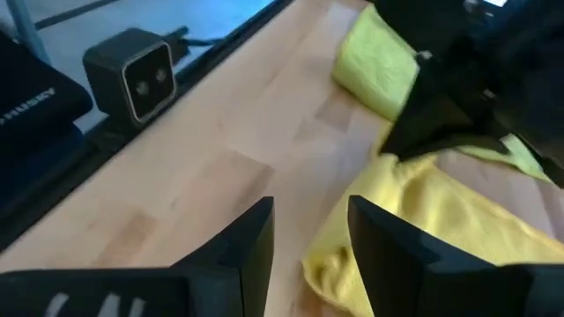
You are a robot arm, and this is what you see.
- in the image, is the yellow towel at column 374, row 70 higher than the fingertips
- Yes.
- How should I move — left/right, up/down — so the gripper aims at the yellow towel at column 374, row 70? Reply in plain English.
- Relative to where the gripper currently aims, the yellow towel at column 374, row 70 lies 91 mm right and 38 mm up.
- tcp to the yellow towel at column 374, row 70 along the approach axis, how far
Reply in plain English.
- Projected onto the approach axis, the distance from the fingertips to the yellow towel at column 374, row 70 comes to 235 mm.
